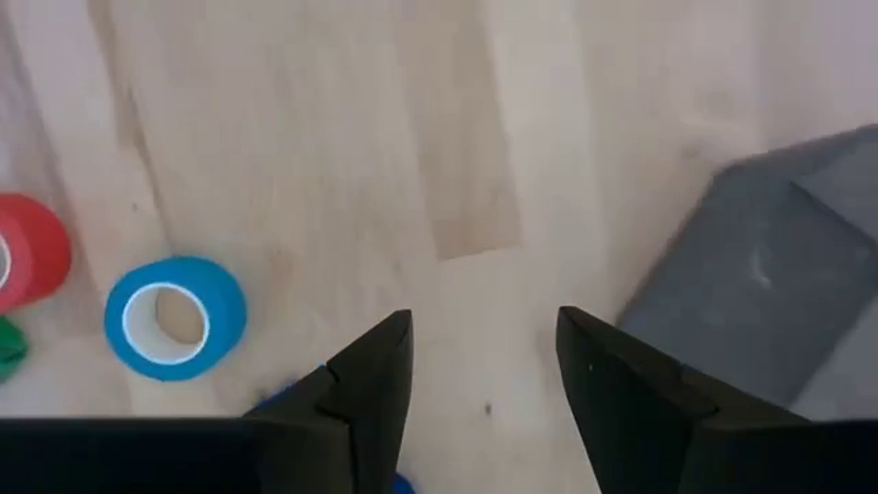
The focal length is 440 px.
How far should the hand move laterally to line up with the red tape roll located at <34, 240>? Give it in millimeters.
For the red tape roll located at <34, 240>: 212 mm to the left.

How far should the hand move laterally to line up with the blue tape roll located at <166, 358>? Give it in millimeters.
For the blue tape roll located at <166, 358>: 149 mm to the left.

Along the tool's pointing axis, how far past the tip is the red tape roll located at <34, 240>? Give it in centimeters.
It's 11.0 cm.

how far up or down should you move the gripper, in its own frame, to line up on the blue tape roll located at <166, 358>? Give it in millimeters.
The gripper's vertical error to the blue tape roll located at <166, 358>, expressed in its own frame, is 74 mm down.

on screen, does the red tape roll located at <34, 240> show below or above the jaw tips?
The red tape roll located at <34, 240> appears above the jaw tips in the photo.

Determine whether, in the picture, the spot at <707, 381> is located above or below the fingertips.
In the picture, the spot at <707, 381> is below the fingertips.

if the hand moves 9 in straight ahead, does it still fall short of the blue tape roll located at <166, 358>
No.

